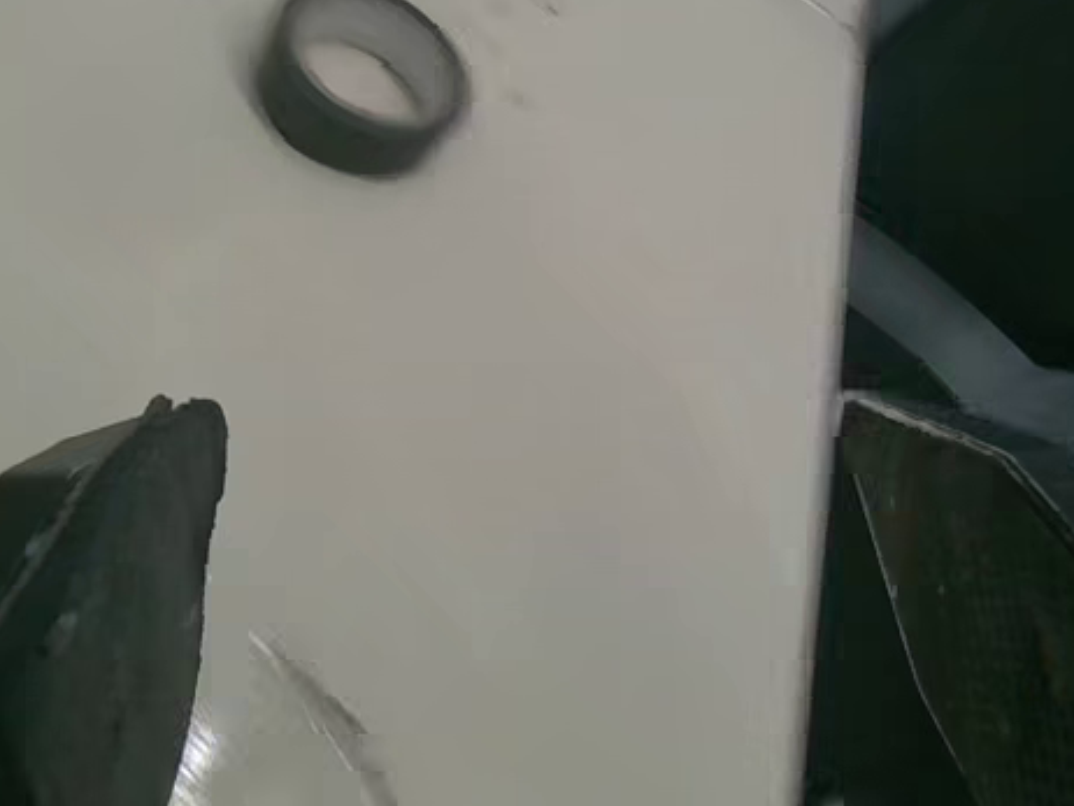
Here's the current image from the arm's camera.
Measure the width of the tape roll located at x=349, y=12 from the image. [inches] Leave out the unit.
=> 1.9
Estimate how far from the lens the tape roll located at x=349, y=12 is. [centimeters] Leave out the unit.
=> 23.5
